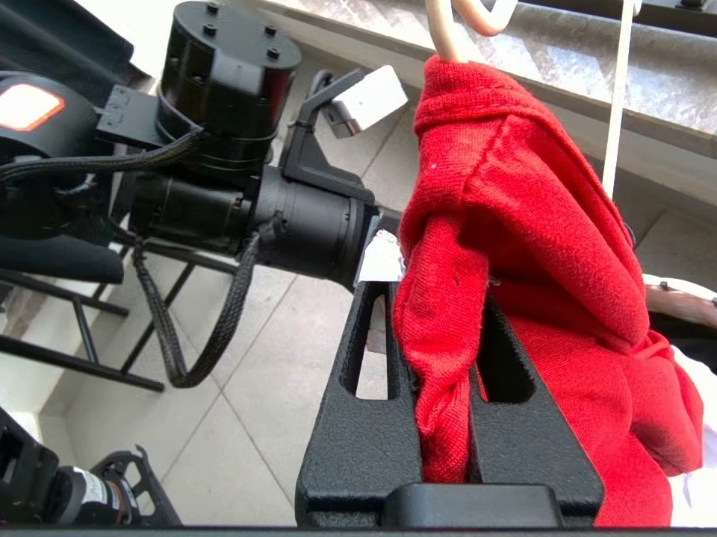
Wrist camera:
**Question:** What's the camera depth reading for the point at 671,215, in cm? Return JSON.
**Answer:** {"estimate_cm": 67.4}

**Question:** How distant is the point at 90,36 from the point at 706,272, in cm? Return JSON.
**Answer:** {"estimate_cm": 95.5}

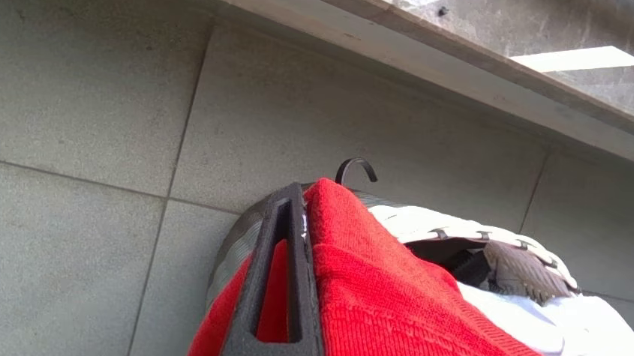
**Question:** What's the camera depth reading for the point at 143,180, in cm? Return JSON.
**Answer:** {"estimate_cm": 62.1}

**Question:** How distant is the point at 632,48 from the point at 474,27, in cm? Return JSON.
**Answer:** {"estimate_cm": 19.2}

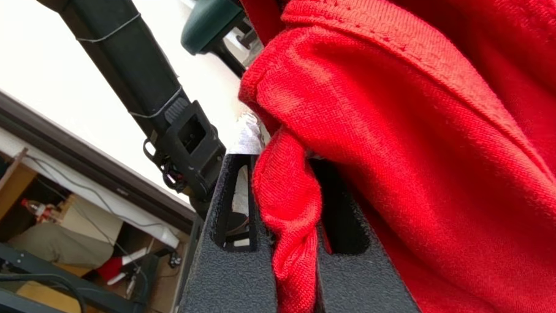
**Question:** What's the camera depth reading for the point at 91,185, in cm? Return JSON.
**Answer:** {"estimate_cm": 145.0}

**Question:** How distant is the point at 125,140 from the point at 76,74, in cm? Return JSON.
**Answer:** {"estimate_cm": 29.3}

